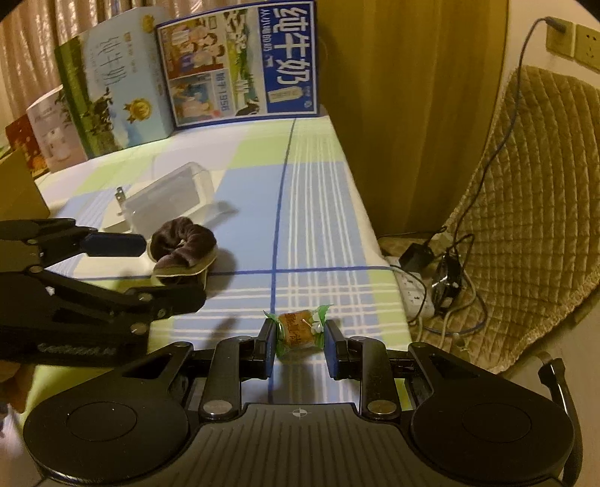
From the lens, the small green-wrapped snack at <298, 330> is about 13.9 cm away.
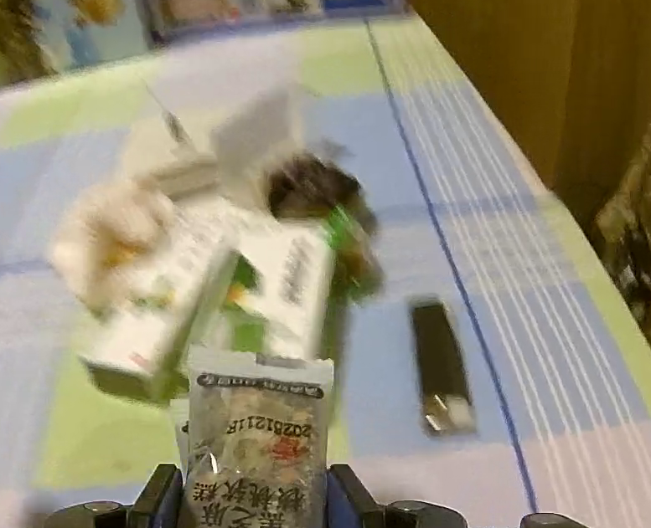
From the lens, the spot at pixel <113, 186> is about 35.6 cm away.
